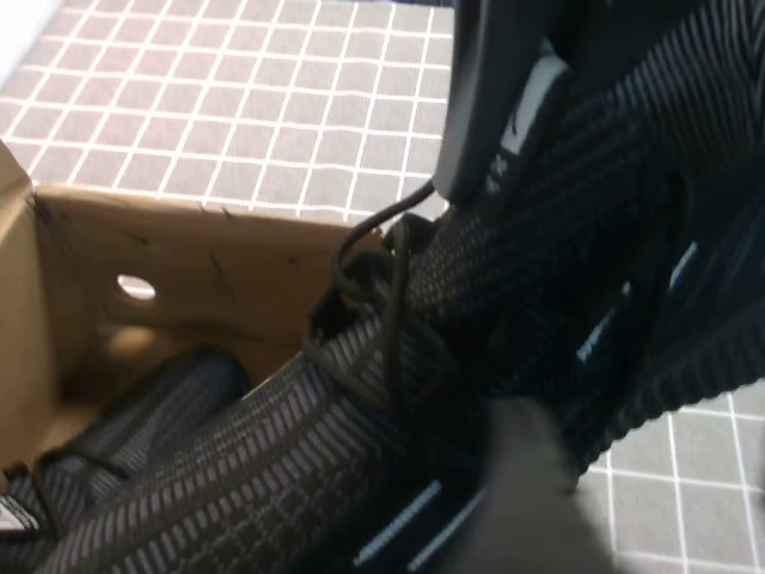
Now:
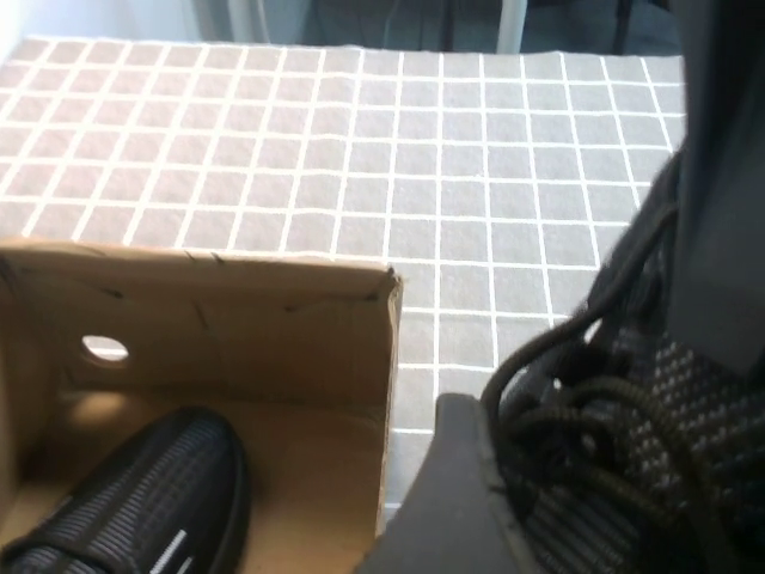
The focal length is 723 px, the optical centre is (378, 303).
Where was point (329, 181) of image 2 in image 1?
[350, 137]
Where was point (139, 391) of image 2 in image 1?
[165, 327]
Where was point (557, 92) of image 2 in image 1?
hidden
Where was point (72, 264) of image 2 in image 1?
[103, 214]
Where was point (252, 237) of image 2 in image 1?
[275, 189]
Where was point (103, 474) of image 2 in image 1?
[128, 397]
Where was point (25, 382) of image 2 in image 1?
[65, 314]
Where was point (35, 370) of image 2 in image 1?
[73, 304]
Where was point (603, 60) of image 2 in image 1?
hidden
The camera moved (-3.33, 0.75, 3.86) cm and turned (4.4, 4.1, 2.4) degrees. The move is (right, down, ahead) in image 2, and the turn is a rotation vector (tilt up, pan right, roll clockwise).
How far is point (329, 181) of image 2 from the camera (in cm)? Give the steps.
Same point in image 1: (350, 137)
Lens distortion: small
Corrected for the turn = (350, 137) rotated by (-4.4, -4.1, -2.4) degrees = (293, 196)
Disparity in x = 293 − 329 = -36 px
Pixels from centre = 293 − 378 = -85 px
Depth = (focal length × move right − pixels from centre × move ahead) / disparity = (723 × (-3.33) − (-85) × 3.86) / (-36) = (-2407.59 − (-328.1)) / (-36) = -2079.49 / (-36) = 57.8 cm
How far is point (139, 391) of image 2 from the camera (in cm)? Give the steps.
Same point in image 1: (165, 327)
Lens distortion: small
Corrected for the turn = (165, 327) rotated by (-4.4, -4.1, -2.4) degrees = (108, 394)
Disparity in x = 108 − 139 = -31 px
Pixels from centre = 108 − 378 = -270 px
Depth = (focal length × move right − pixels from centre × move ahead) / disparity = (723 × (-3.33) − (-270) × 3.86) / (-31) = (-2407.59 − (-1042.2)) / (-31) = -1365.39 / (-31) = 44.0 cm
